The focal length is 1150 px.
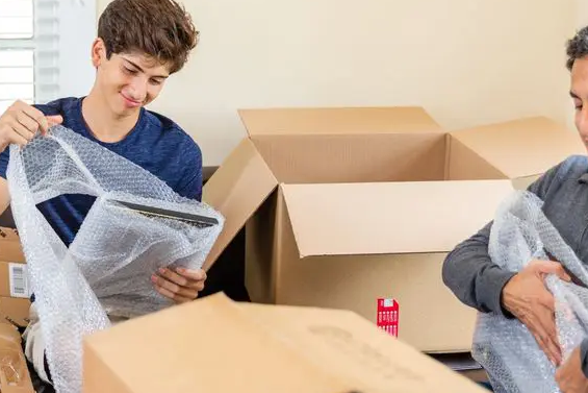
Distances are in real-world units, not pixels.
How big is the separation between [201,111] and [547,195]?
1402 millimetres

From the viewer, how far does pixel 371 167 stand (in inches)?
123

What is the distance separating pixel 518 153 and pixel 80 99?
1114mm

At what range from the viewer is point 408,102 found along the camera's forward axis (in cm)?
352

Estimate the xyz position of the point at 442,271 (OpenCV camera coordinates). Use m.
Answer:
(0.28, 0.14, 2.20)

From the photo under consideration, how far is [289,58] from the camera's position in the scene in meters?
3.37

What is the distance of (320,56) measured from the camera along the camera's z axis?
134 inches

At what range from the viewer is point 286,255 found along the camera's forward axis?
2.59m

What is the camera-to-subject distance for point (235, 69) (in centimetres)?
333

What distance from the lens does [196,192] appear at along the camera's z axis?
8.88 feet

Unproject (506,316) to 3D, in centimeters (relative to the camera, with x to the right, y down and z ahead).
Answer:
(37, 21, 198)

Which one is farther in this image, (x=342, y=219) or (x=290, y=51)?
(x=290, y=51)

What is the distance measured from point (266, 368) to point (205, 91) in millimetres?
2331

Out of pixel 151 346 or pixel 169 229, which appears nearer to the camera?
pixel 151 346

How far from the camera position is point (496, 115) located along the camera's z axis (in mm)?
3622

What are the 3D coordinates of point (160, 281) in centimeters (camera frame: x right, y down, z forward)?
(-28, 18, 240)

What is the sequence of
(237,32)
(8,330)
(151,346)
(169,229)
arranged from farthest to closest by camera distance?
(237,32) → (8,330) → (169,229) → (151,346)

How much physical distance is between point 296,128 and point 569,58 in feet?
3.62

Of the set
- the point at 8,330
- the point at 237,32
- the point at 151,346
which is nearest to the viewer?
the point at 151,346

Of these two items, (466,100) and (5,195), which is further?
(466,100)

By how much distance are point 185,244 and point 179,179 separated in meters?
0.32

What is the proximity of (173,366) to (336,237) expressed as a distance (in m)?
1.42

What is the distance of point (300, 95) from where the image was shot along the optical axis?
340cm
